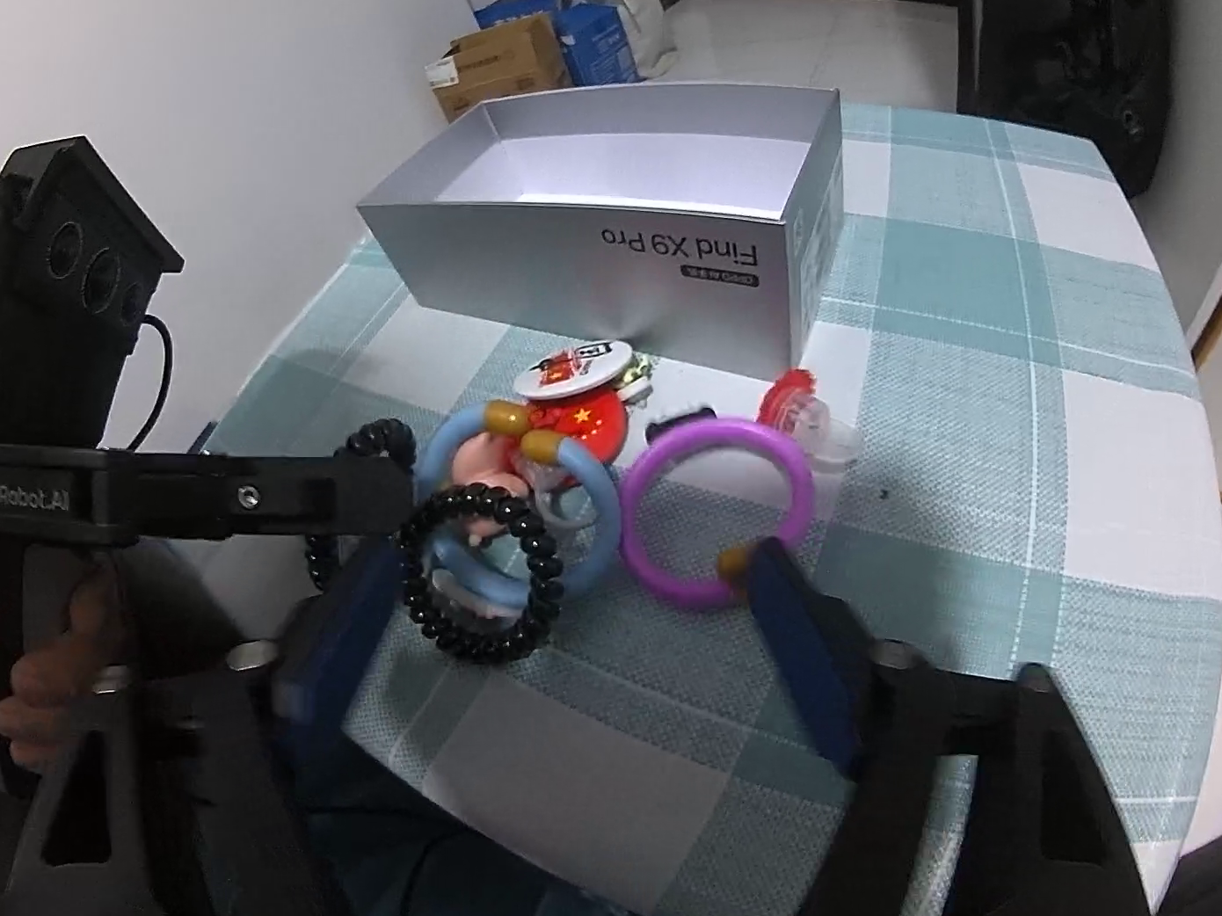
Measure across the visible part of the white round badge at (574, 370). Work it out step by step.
Real size ≈ 4.1 cm
Opposite edges: (514, 388), (632, 353)
Size in pixels = √((632 − 514)² + (388 − 353)²) = 123 px
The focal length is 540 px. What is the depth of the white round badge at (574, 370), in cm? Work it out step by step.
Depth = focal length × real size ÷ size in pixels = 540 × 4.1 ÷ 123 = 18.0 cm
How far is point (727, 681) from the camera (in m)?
0.116
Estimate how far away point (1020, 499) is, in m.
0.113
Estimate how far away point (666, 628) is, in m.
0.130
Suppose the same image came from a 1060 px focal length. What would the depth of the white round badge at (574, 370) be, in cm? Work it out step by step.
Depth = focal length × real size ÷ size in pixels = 1060 × 4.1 ÷ 123 = 35.3 cm
